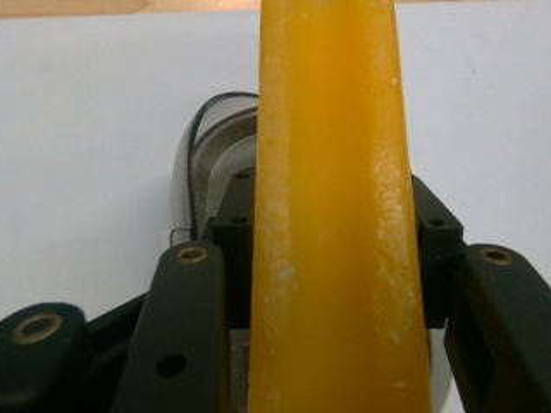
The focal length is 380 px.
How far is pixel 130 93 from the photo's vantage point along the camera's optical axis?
7.18 inches

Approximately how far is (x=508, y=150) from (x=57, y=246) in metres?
0.240

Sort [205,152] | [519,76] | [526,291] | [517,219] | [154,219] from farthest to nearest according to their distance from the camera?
1. [519,76]
2. [517,219]
3. [154,219]
4. [205,152]
5. [526,291]

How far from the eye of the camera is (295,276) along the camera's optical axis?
0.236 feet

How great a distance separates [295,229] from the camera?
0.243 ft

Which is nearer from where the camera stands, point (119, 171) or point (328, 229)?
point (328, 229)

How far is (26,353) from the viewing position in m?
0.056

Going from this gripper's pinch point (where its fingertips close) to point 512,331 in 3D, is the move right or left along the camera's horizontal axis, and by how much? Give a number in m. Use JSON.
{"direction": "right", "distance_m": 0.025}

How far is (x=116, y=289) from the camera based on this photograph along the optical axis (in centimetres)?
15.7

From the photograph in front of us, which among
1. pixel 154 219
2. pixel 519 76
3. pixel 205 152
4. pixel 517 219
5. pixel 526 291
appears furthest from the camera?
pixel 519 76

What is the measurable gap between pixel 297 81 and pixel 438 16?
209 mm

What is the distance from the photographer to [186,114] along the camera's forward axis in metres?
0.184

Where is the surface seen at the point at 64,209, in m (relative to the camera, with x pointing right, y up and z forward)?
(-0.089, -0.001, 0.163)

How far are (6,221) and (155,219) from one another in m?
0.058

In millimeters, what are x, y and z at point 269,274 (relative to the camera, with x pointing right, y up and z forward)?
(-1, -13, 73)

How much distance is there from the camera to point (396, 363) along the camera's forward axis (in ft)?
0.219

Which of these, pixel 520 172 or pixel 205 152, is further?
pixel 520 172

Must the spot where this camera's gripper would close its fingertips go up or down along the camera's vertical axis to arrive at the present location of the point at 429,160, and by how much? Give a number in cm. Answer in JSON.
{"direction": "up", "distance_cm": 2.1}

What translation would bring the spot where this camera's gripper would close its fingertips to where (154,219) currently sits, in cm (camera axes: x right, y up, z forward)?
(-6.4, -1.0, 6.1)

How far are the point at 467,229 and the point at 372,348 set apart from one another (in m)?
0.151

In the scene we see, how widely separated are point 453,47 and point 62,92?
0.223 meters

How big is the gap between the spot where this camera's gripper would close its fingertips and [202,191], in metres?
0.050

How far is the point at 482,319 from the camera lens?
6.4cm

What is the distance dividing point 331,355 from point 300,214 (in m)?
0.027

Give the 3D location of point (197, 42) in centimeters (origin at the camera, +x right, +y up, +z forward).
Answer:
(-4.0, 8.6, 19.7)

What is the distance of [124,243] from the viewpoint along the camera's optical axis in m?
0.163

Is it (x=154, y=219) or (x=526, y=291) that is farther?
(x=154, y=219)
